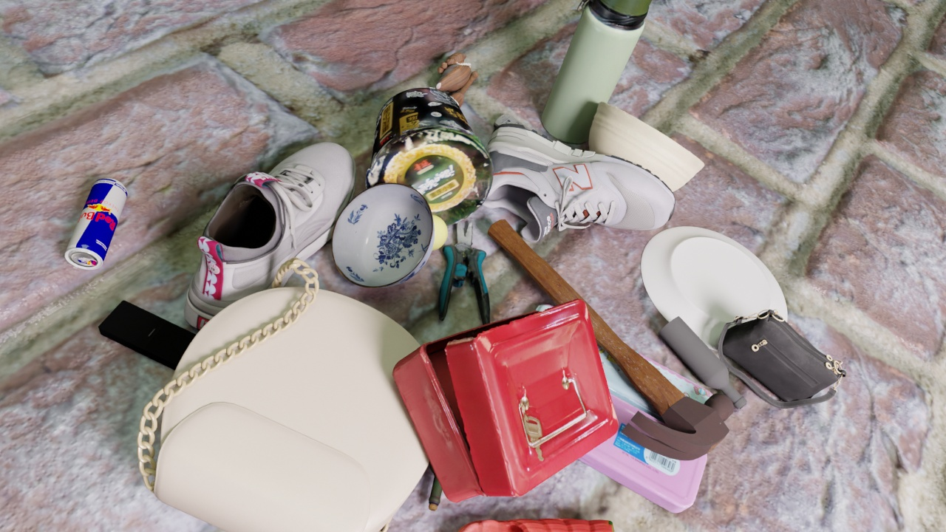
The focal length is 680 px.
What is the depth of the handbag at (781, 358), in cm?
72.1
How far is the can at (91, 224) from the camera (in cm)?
65.8
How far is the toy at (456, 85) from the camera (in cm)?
91.4
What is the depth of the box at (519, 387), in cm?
56.0
